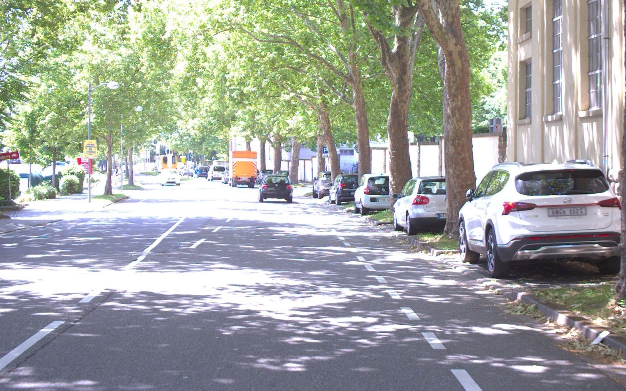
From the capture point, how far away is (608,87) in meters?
24.6

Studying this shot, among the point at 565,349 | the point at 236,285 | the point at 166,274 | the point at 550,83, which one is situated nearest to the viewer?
the point at 565,349

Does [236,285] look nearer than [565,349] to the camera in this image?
No

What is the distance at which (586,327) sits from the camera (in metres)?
10.8

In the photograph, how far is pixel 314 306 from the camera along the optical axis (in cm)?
1279

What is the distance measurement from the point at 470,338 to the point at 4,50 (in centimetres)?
3884

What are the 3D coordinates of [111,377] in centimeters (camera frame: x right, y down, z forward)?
(-147, 136, 822)

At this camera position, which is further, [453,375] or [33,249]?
[33,249]

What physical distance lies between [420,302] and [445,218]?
1345 centimetres

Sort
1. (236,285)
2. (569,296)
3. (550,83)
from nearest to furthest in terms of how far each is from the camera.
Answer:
(569,296) < (236,285) < (550,83)

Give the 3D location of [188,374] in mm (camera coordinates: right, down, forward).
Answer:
(-926, 1371, 8427)

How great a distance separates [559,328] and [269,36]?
3885 cm

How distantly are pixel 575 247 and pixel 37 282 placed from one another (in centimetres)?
741

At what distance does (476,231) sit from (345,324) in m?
7.95

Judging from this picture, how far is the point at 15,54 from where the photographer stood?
40101mm

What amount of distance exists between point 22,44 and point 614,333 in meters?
40.8

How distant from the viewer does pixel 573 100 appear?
1059 inches

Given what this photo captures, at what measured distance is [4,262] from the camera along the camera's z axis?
1838 centimetres

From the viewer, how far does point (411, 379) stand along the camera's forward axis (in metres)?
8.33

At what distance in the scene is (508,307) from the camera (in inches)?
513

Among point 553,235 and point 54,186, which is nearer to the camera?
point 553,235

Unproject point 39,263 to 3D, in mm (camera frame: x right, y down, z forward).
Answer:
(-4393, 1165, 18096)

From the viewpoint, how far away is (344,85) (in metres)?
51.6
